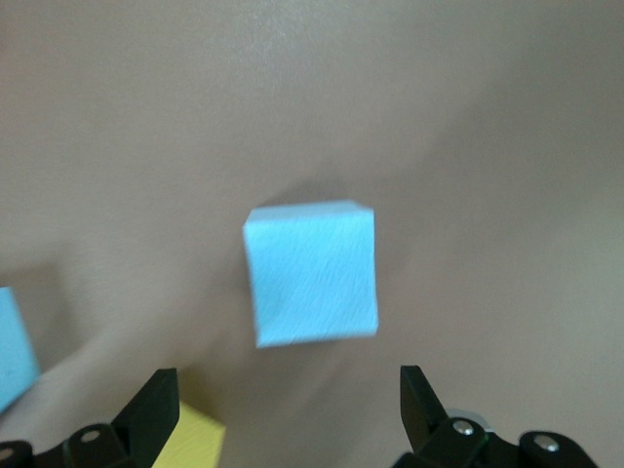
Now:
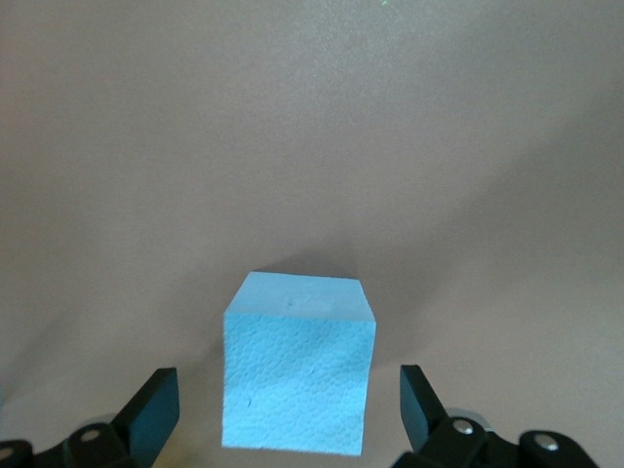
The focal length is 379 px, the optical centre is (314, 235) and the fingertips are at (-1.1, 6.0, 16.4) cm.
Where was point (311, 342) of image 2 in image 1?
[321, 239]
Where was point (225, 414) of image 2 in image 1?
[258, 316]
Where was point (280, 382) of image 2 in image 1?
[301, 279]
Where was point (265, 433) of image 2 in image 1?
[295, 325]
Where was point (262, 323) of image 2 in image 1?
[278, 228]
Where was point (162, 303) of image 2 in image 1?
[177, 249]
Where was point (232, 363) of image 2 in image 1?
[257, 267]
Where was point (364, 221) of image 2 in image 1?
[346, 149]
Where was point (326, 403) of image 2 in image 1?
[342, 289]
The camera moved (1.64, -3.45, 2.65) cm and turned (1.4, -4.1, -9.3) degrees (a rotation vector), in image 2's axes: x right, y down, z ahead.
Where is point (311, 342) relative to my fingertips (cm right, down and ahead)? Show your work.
Match in image 1: (321, 239)
Lens distortion: small
Corrected for the turn = (321, 239) rotated by (-1.4, 4.1, 9.3) degrees = (347, 252)
Parallax in y = 252 − 342 = -90 px
Pixels from centre = 252 − 235 = 17 px
Depth = (focal length × move down − pixels from centre × move ahead) ÷ parallax = (379 × (-3.45) − 17 × 2.65) ÷ (-90) = (-1307.55 − 45.05) ÷ (-90) = -1352.6 ÷ (-90) = 15.0 cm
Right of the camera = (x − centre x) × depth ÷ focal length = (311 − 314) × 15.0 ÷ 379 = -0.1 cm
Down from the camera = (y − centre y) × depth ÷ focal length = (342 − 235) × 15.0 ÷ 379 = 4.2 cm
From the fingertips = (right, down, depth) − fingertips = (-0.1, 4.2, 15.0) − (-1.1, 6.0, 16.4) = (1.0, -1.8, -1.4) cm
Between the fingers? no
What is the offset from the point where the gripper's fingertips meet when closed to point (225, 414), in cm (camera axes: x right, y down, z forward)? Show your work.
Match in image 1: (258, 316)
Lens distortion: small
Corrected for the turn = (258, 316) rotated by (-1.4, 4.1, 9.3) degrees = (272, 317)
Parallax in y = 317 − 414 = -97 px
Pixels from centre = 317 − 235 = 82 px
Depth = (focal length × move down − pixels from centre × move ahead) ÷ parallax = (379 × (-3.45) − 82 × 2.65) ÷ (-97) = (-1307.55 − 217.3) ÷ (-97) = -1524.85 ÷ (-97) = 15.7 cm
Right of the camera = (x − centre x) × depth ÷ focal length = (225 − 314) × 15.7 ÷ 379 = -3.7 cm
Down from the camera = (y − centre y) × depth ÷ focal length = (414 − 235) × 15.7 ÷ 379 = 7.4 cm
From the fingertips = (right, down, depth) − fingertips = (-3.7, 7.4, 15.7) − (-1.1, 6.0, 16.4) = (-2.6, 1.4, -0.7) cm
Between the fingers? maybe
